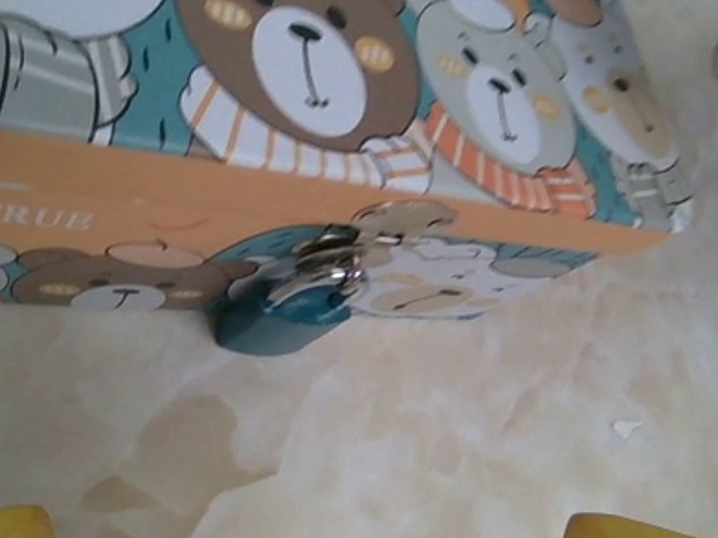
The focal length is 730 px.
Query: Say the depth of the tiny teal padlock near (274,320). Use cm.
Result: The z-distance from the camera to the tiny teal padlock near (274,320) is 16.0 cm.
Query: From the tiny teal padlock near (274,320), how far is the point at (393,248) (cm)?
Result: A straight line from the tiny teal padlock near (274,320) to the point at (393,248) would be 3.1 cm long.
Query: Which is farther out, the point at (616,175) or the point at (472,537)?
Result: For the point at (616,175) versus the point at (472,537), the deeper object is the point at (472,537).
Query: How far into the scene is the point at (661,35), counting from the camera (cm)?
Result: Looking through the camera, the point at (661,35) is about 39.2 cm away.
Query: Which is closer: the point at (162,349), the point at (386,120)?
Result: Measured from the camera, the closer of the point at (162,349) and the point at (386,120) is the point at (386,120).
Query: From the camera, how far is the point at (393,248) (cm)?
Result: The distance from the camera to the point at (393,248) comes out to 15.5 cm.
